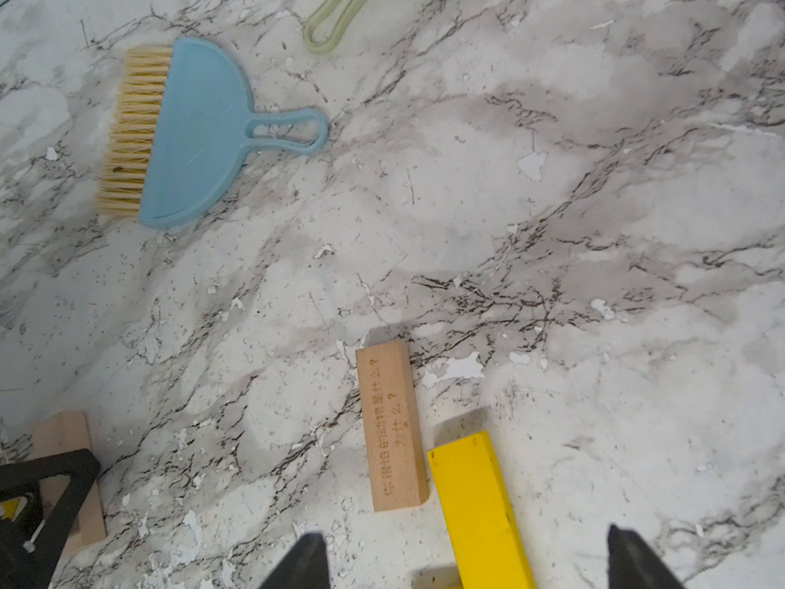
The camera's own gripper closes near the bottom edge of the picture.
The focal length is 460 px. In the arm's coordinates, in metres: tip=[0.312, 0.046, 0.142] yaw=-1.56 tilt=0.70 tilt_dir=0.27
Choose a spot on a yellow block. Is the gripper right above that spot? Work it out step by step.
Yellow block: pixel (477, 515)
Spot straight below the gripper: (518, 470)
Gap right in the image ≈ -0.018 m
Gap up in the image ≈ -0.017 m
Image right, in the arm's axes = (cos(yaw), sin(yaw)) = (cos(-1.56), sin(-1.56)) = (0.011, -1.000)
Image up, in the arm's axes = (-sin(yaw), cos(yaw)) = (1.000, 0.011)
Move = gap right * image right + gap up * image up = -0.018 * (0.011, -1.000) + (-0.017) * (1.000, 0.011) = (-0.017, 0.018) m
New position = tip + move = (0.312, 0.046) + (-0.017, 0.018) = (0.295, 0.064) m
Distance to move = sqrt((-0.017)^2 + 0.018^2) = 0.025 m
Lined up (within 0.02 m)? 0.025 >= 0.02, so no
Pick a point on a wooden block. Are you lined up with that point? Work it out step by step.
Wooden block: pixel (399, 481)
Spot straight below the gripper: (518, 470)
Gap right in the image ≈ -0.056 m
Gap up in the image ≈ -0.004 m
Image right, in the arm's axes = (cos(yaw), sin(yaw)) = (cos(-1.56), sin(-1.56)) = (0.011, -1.000)
Image up, in the arm's axes = (-sin(yaw), cos(yaw)) = (1.000, 0.011)
Move = gap right * image right + gap up * image up = -0.056 * (0.011, -1.000) + (-0.004) * (1.000, 0.011) = (-0.005, 0.056) m
New position = tip + move = (0.312, 0.046) + (-0.005, 0.056) = (0.307, 0.102) m
Distance to move = sqrt((-0.005)^2 + 0.056^2) = 0.056 m
Lined up (within 0.02 m)? 0.056 >= 0.02, so no
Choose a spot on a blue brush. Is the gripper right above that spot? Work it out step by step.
Blue brush: pixel (184, 139)
Spot straight below the gripper: (518, 470)
Gap right in the image ≈ -0.208 m
Gap up in the image ≈ 0.183 m
Image right, in the arm's axes = (cos(yaw), sin(yaw)) = (cos(-1.56), sin(-1.56)) = (0.011, -1.000)
Image up, in the arm's axes = (-sin(yaw), cos(yaw)) = (1.000, 0.011)
Move = gap right * image right + gap up * image up = -0.208 * (0.011, -1.000) + 0.183 * (1.000, 0.011) = (0.181, 0.210) m
New position = tip + move = (0.312, 0.046) + (0.181, 0.210) = (0.493, 0.256) m
Distance to move = sqrt(0.181^2 + 0.210^2) = 0.277 m
Lined up (within 0.02 m)? 0.277 >= 0.02, so no
